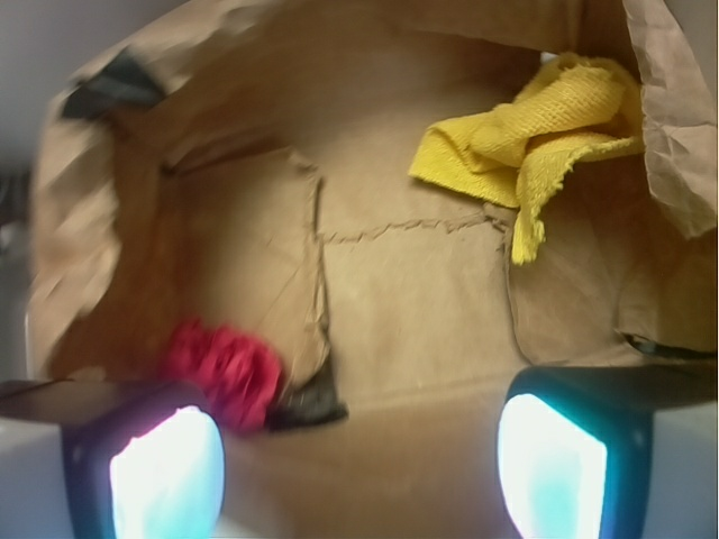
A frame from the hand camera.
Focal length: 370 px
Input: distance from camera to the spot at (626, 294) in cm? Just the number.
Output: 18.7
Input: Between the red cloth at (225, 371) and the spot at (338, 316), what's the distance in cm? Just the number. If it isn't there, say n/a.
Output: 7.2
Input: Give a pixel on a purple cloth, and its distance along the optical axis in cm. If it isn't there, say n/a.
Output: n/a
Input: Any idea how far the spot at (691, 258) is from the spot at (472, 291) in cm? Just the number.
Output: 10.1
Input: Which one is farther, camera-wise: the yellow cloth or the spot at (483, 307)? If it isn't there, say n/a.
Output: spot at (483, 307)
